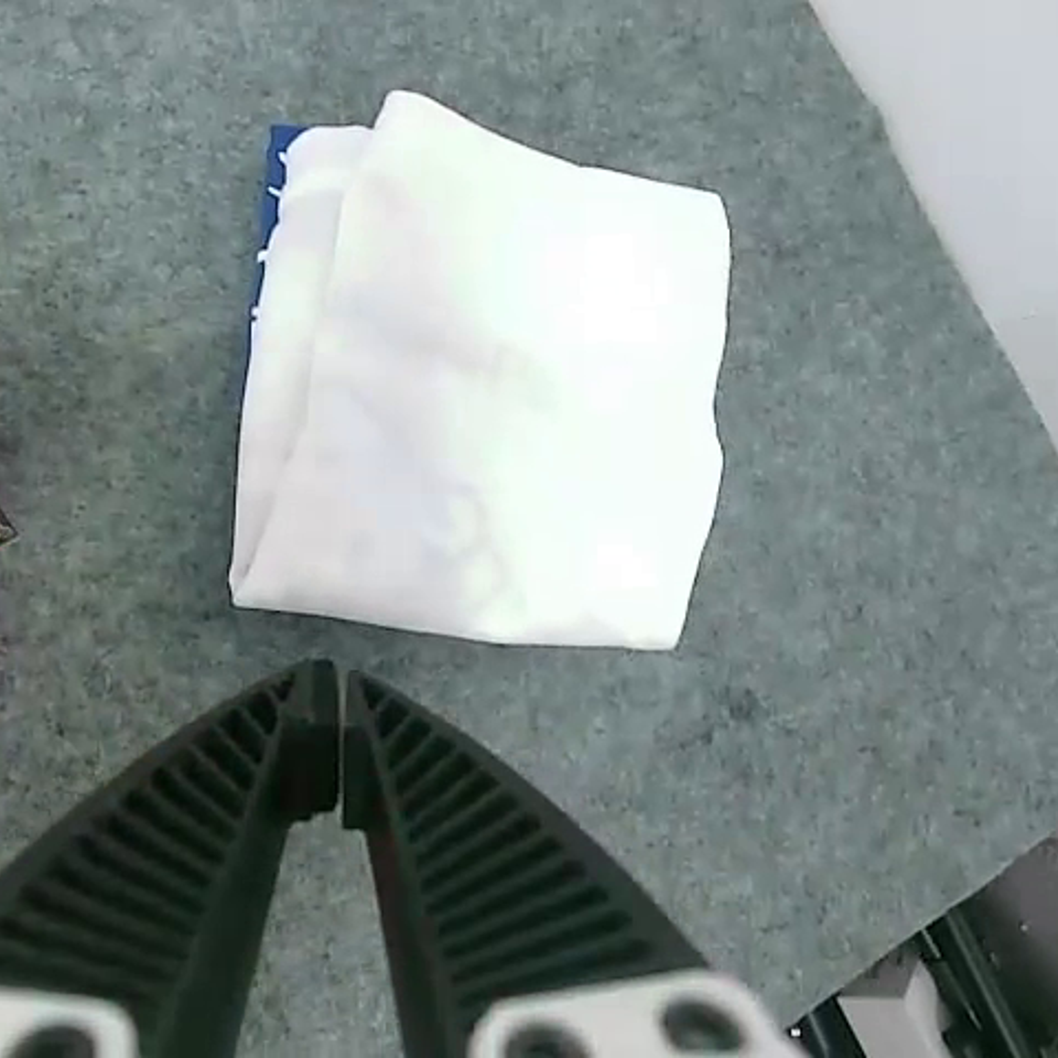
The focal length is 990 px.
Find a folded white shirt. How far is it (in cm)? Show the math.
Position in the image: (499, 375)
Edges: (466, 638), (505, 137)
Span in pixels = sqrt((505 - 466)**2 + (638 - 137)**2) = 503 px
True span ~ 16.1 cm
Depth = focal length * true span / span in pixels = 990 * 16.1 / 503 = 31.7 cm
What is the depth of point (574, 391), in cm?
31.1
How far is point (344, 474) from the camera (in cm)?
29.0
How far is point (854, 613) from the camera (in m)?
0.374
